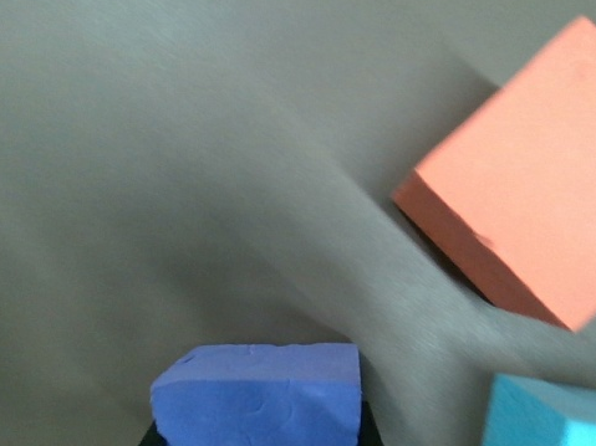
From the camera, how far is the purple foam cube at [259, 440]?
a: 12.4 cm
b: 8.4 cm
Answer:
a
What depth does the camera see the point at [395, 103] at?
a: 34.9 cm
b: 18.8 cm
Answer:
b
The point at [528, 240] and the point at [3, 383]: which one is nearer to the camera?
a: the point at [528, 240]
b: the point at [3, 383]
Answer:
a
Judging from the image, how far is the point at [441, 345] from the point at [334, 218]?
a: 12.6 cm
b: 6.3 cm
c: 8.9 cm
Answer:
b
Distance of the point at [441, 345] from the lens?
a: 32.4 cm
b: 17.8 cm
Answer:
b
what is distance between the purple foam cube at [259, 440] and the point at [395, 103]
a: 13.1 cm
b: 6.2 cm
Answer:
a
